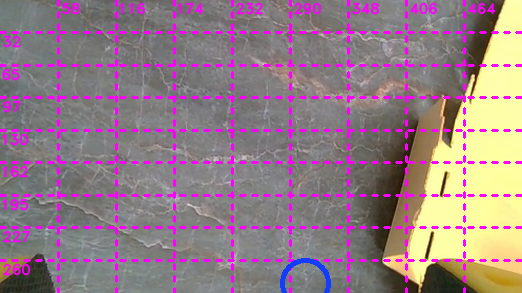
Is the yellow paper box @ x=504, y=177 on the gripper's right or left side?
Right
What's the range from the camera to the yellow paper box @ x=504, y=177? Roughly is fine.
0.34 meters
